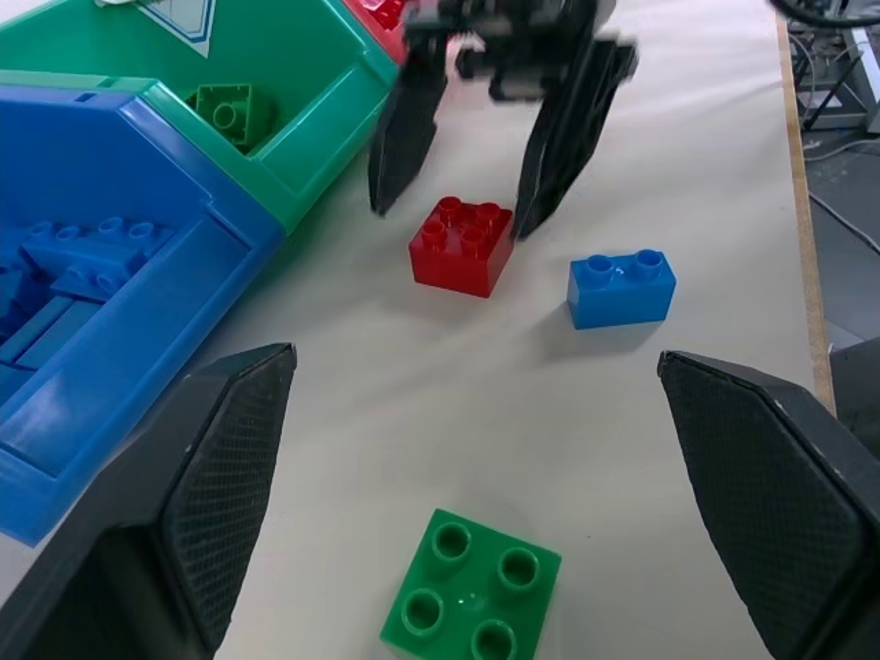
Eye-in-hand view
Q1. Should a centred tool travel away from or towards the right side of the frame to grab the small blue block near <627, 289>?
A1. towards

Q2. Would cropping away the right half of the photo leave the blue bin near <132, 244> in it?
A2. yes

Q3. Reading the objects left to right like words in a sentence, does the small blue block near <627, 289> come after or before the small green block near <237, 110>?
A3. after

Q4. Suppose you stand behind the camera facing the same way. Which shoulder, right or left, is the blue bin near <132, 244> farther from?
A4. right

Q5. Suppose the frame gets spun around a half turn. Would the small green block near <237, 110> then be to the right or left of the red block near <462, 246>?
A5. right

